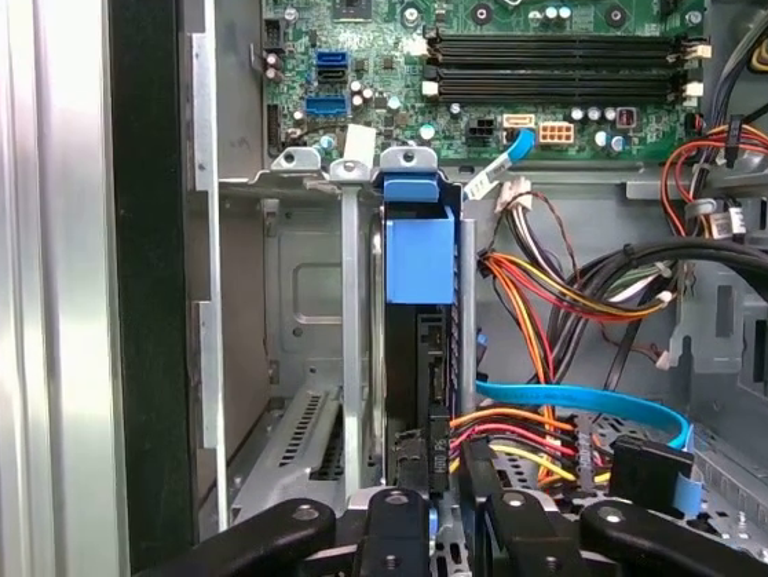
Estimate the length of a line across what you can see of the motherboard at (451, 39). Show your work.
Physical size: about 23.7 cm
Edges: (263, 39), (701, 39)
Size in pixels = 701 - 263 = 438 px
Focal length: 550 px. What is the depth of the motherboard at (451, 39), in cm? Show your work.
Distance from the camera = focal length * physical size / size in pixels = 550 * 23.7 / 438 = 29.8 cm
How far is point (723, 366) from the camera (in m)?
0.273
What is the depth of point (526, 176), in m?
0.317
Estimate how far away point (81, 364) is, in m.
0.326
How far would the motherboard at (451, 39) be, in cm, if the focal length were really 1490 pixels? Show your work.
Distance from the camera = focal length * physical size / size in pixels = 1490 * 23.7 / 438 = 80.6 cm
